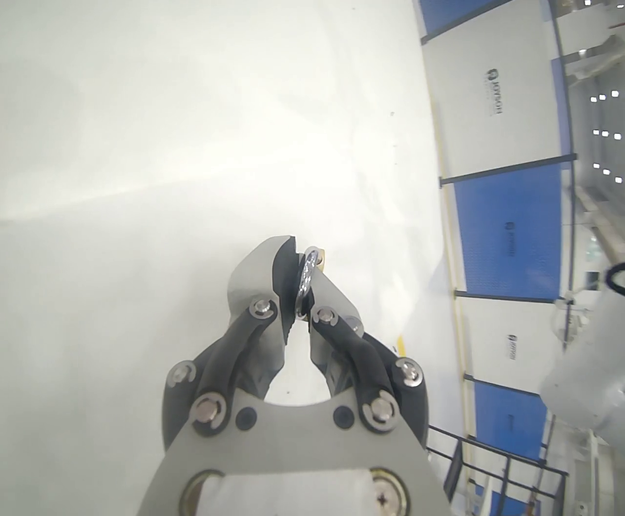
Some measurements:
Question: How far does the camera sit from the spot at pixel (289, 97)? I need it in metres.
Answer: 0.187 m

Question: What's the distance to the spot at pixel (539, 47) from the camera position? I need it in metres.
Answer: 1.682 m

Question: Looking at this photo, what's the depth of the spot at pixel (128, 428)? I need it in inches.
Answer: 4.3 in

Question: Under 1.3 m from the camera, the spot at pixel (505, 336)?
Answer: no

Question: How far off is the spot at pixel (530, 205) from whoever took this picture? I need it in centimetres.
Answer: 223.4 cm

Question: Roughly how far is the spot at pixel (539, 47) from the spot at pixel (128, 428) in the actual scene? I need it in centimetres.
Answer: 321.9 cm

